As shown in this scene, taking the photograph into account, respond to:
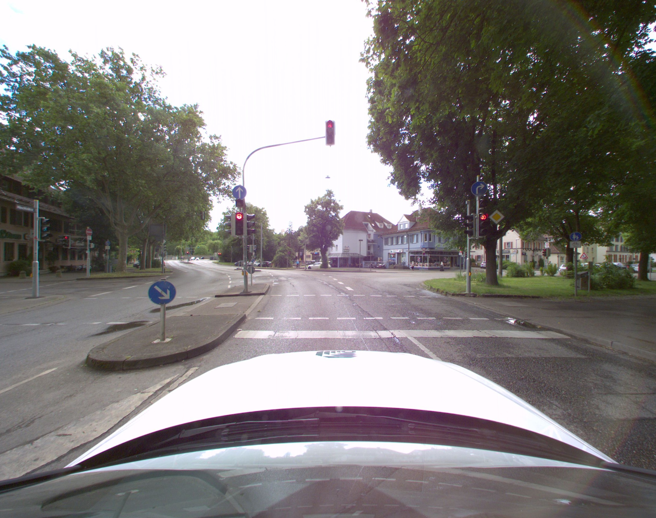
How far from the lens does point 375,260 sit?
60.5 m

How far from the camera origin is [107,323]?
20.1 ft

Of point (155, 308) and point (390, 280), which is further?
point (390, 280)

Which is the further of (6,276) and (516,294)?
(6,276)

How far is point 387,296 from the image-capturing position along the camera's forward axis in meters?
10.1

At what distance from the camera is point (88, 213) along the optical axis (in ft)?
79.9

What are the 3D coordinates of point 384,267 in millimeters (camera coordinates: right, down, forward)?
(10177, 2042, 48209)

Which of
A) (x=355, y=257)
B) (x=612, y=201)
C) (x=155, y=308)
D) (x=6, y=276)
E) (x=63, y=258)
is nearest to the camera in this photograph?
(x=155, y=308)

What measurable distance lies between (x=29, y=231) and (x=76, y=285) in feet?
50.0

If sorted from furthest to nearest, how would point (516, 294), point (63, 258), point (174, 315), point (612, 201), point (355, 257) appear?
point (355, 257), point (63, 258), point (612, 201), point (516, 294), point (174, 315)

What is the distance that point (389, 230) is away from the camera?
54.1 m

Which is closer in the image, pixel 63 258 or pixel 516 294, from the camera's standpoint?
pixel 516 294

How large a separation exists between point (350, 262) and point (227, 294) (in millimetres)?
47910

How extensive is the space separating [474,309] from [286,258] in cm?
3805

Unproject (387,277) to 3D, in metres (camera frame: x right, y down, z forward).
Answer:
(5.10, 1.83, 22.84)

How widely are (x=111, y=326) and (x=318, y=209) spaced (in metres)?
28.9

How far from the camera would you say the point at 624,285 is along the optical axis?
14.3 meters

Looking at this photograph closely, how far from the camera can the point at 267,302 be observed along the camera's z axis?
8.51 metres

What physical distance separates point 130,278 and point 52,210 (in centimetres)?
1626

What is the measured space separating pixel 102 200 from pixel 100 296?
55.5 ft

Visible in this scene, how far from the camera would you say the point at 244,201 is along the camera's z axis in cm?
1067

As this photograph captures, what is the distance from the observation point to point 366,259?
61628 millimetres

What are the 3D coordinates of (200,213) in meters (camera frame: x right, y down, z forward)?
(-17.66, -5.77, 32.83)
